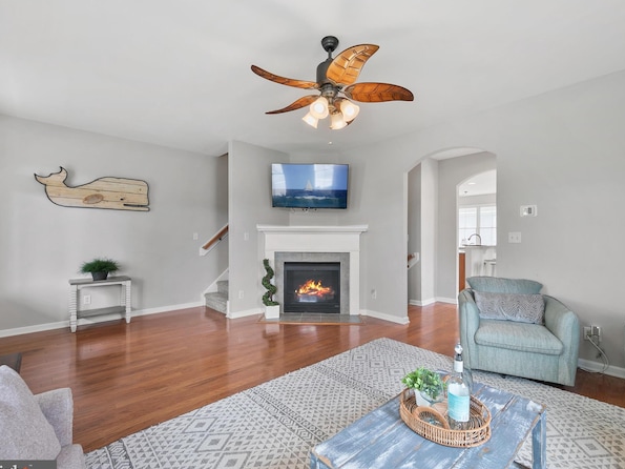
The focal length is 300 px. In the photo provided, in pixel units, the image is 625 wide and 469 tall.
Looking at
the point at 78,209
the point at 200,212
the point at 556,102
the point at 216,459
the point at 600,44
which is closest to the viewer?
the point at 216,459

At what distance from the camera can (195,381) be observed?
2.53 metres

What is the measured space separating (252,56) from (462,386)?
2581mm

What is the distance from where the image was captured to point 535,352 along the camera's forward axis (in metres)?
2.42

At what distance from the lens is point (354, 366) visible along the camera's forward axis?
2795 millimetres

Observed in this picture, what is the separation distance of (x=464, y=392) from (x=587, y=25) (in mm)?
2546

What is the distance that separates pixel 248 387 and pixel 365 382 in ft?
3.14

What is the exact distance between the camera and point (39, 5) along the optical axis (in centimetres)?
187

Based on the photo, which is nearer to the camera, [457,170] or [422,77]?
[422,77]

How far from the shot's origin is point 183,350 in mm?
3205

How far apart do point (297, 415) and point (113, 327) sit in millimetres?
3241

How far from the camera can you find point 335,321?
4.28 m

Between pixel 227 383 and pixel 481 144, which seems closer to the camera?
pixel 227 383

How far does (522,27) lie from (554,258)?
2.08 meters

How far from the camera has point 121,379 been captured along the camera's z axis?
256cm

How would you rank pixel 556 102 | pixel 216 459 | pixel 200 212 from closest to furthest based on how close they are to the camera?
1. pixel 216 459
2. pixel 556 102
3. pixel 200 212

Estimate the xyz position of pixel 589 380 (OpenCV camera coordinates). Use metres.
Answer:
(2.38, 1.25, 2.58)

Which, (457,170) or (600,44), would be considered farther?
(457,170)

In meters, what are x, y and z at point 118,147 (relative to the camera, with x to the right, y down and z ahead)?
(-2.84, -1.27, 4.36)

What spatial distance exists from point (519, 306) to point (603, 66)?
2167mm

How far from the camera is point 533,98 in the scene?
9.99 feet

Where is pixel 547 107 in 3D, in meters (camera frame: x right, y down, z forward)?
(2.32, -1.25, 2.96)

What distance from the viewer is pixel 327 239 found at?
4.73m
